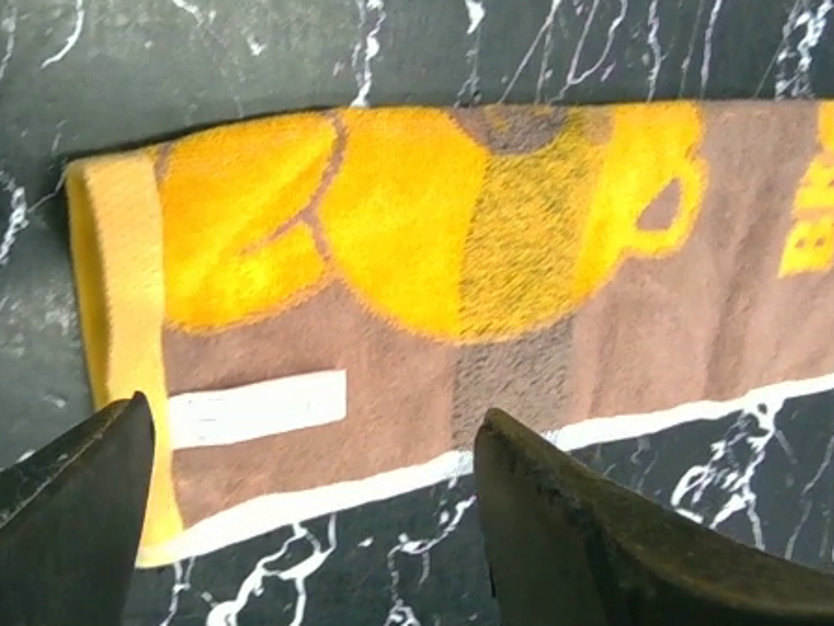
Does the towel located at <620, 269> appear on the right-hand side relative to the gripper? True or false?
True.
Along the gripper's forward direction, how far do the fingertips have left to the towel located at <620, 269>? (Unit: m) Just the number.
0.114
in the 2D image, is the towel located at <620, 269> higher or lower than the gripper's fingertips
Higher.
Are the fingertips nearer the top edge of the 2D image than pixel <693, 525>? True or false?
True.
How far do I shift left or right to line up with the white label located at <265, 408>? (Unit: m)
left by 0.014
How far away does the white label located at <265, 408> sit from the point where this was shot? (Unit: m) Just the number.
0.234
